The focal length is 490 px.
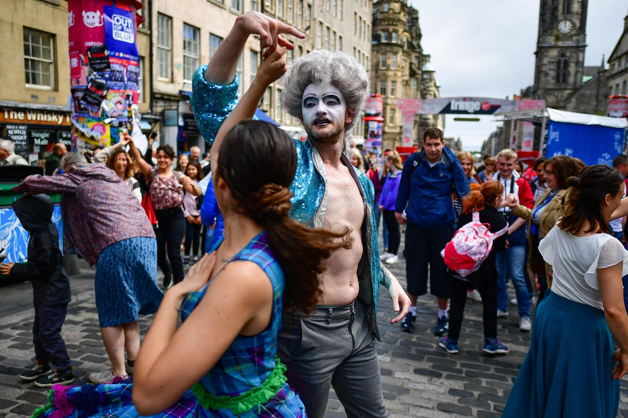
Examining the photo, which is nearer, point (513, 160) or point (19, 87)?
point (513, 160)

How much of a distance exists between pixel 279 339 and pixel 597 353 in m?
1.88

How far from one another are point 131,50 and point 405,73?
60.1 meters

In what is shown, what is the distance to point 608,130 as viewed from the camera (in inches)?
552

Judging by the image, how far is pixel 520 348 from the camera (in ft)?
16.6

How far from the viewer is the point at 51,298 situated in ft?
12.9

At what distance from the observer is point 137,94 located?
25.9 feet

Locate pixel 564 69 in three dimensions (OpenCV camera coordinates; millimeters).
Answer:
(32830, -18312, 62493)

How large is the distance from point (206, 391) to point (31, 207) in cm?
311

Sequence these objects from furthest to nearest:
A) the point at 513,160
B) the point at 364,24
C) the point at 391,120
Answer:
the point at 391,120
the point at 364,24
the point at 513,160

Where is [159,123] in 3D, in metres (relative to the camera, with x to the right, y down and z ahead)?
(-5.82, -3.25, 18.67)

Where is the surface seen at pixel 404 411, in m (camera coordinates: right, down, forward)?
(0.69, 1.56, 3.74)

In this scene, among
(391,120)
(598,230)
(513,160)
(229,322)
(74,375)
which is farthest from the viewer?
(391,120)

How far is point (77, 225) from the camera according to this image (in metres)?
3.84

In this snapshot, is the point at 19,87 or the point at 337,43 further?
the point at 337,43

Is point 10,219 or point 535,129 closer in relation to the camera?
point 10,219

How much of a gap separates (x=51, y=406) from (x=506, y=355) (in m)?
4.36

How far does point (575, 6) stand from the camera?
60.9 m

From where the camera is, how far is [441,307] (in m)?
5.44

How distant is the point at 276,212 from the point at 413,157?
4.49 meters

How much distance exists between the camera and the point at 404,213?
7822mm

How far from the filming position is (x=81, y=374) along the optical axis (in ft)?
13.8

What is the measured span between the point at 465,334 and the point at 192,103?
4.47 metres
